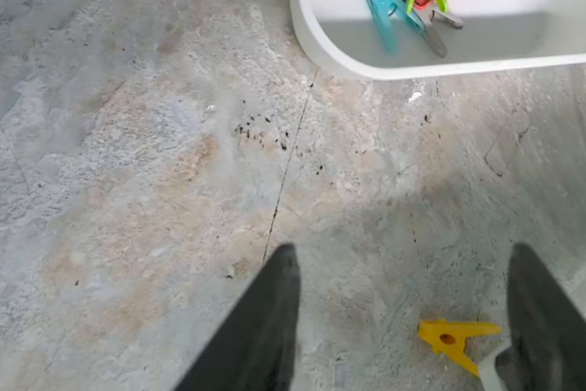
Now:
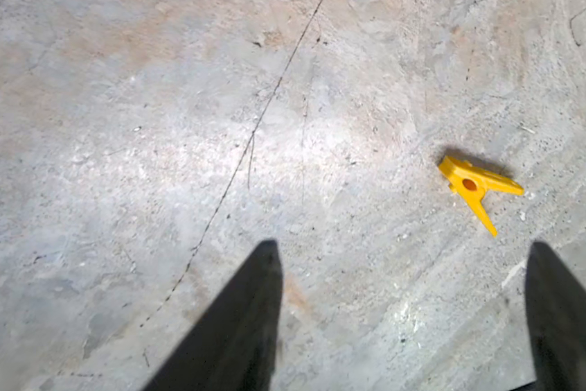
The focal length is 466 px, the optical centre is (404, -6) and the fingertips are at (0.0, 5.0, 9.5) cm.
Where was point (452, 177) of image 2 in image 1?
[430, 337]
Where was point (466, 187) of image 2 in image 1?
[445, 342]
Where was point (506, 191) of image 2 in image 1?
[485, 333]
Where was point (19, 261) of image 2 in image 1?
out of view
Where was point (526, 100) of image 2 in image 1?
[475, 240]
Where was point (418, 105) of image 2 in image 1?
[380, 280]
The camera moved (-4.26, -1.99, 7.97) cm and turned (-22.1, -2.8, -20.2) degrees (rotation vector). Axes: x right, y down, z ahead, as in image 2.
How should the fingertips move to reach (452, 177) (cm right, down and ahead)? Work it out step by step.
In image 1: (430, 337)
Lens distortion: small, but non-square pixels can throw off triangulation
Depth ≈ 24.6 cm
Right of the camera ≈ 2.6 cm
Down from the camera ≈ 9.0 cm
Offset = (right, down, depth) − fingertips = (2.6, 9.0, 24.6) − (0.0, 5.0, 9.5) = (2.6, 4.0, 15.1) cm
Between the fingers? no
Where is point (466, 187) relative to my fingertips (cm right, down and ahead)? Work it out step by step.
In image 1: (445, 342)
Lens distortion: small, but non-square pixels can throw off triangulation
Depth ≈ 25.2 cm
Right of the camera ≈ 3.4 cm
Down from the camera ≈ 9.8 cm
Offset = (right, down, depth) − fingertips = (3.4, 9.8, 25.2) − (0.0, 5.0, 9.5) = (3.4, 4.8, 15.7) cm
Between the fingers? no
